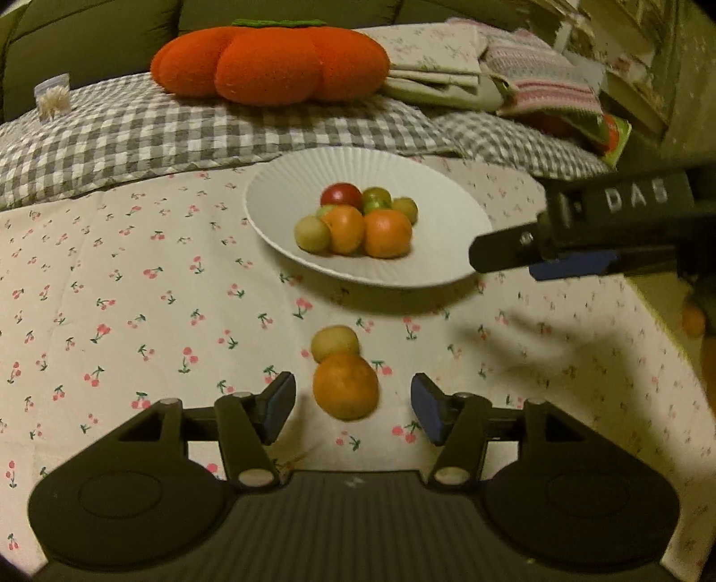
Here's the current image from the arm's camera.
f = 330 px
What's the distance to the spot at pixel <495, 455> from the camera position? Reply in plain English.
17 cm.
What's the distance from my viewpoint to the spot at pixel <146, 173>? Reply in plain English.
31 cm or so.
What's the distance to the spot at pixel <564, 159> from the camera position? Reply in plain English.
Somewhere near 54 cm.
How far away does the spot at pixel <503, 333> sit from the point where this was shot? Reply in plain English.
It's 24 cm away.
what depth is the spot at pixel <223, 354> at
Reply in plain English.
I'd say 19 cm.
In this picture, how far from the camera is the spot at pixel <624, 295>? Reply in plain English.
That's 31 cm.
